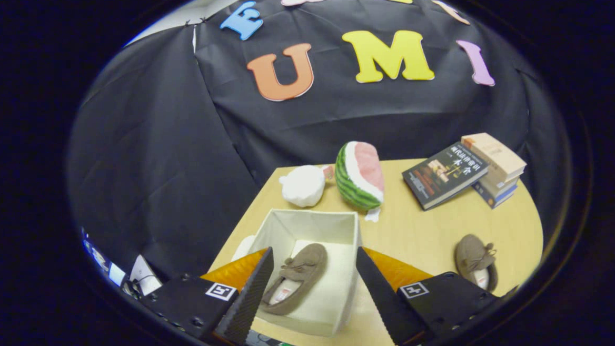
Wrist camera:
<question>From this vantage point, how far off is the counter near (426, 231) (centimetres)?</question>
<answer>It's 34.1 centimeters away.</answer>
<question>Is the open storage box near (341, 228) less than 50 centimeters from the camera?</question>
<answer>yes</answer>
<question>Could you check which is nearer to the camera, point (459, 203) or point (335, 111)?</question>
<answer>Point (459, 203) is closer.</answer>
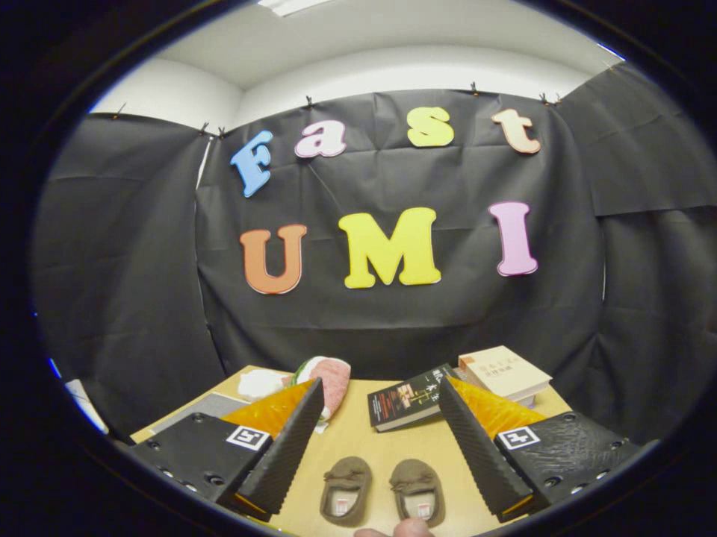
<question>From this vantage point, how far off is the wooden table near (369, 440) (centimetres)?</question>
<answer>It's 43.8 centimeters away.</answer>
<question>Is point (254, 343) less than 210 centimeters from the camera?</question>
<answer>yes</answer>
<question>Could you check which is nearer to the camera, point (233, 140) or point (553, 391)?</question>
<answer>Point (553, 391) is closer.</answer>
